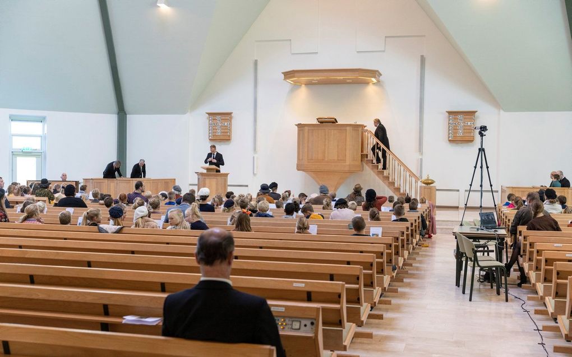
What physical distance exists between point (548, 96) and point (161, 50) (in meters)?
9.16

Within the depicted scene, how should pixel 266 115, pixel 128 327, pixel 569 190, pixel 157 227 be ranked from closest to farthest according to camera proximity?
pixel 128 327 < pixel 157 227 < pixel 569 190 < pixel 266 115

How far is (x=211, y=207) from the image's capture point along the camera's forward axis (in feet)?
27.5

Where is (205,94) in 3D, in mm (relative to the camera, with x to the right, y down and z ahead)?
(-2179, -2263, 15867)

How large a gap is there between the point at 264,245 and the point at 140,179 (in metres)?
9.10

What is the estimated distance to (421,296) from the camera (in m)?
6.04

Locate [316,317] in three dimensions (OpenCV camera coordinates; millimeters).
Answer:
(130, 600, 2529)

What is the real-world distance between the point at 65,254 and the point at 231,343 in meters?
2.52

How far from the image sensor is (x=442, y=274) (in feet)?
23.8

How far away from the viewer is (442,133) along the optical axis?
14312 millimetres

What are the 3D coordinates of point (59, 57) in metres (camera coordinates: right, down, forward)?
(-5.47, -2.92, 14.12)

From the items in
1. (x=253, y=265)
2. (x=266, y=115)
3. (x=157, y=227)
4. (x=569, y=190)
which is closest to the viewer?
(x=253, y=265)

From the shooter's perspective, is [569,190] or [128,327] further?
[569,190]

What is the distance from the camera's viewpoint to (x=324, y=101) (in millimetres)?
15094

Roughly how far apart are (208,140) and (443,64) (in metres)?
6.37

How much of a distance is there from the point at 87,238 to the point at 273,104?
10695 millimetres

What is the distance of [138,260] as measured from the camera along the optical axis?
3930 millimetres

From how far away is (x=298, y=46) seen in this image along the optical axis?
15195 millimetres

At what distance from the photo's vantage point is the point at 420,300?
586cm

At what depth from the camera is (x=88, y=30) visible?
45.3ft

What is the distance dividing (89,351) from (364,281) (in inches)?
100

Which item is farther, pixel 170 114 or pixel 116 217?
pixel 170 114
